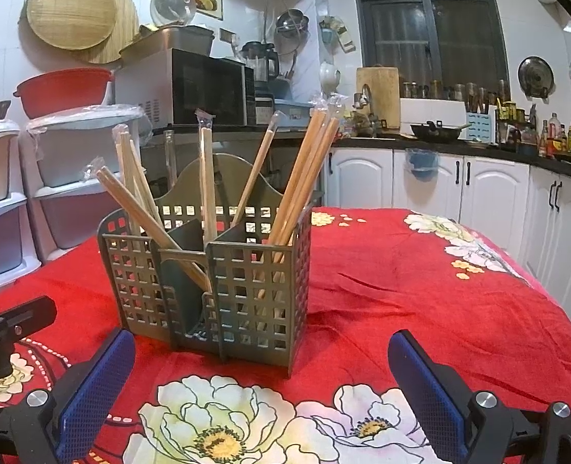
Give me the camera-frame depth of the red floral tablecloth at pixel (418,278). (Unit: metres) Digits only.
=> 0.359
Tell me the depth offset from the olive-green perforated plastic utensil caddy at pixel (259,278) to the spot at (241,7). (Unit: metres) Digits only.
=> 1.346
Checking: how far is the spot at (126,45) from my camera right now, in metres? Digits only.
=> 0.958
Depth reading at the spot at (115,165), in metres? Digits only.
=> 0.750
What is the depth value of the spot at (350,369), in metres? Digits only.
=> 0.227
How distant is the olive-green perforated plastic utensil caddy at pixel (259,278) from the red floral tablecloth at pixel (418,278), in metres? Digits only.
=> 0.232
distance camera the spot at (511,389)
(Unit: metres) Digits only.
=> 0.175
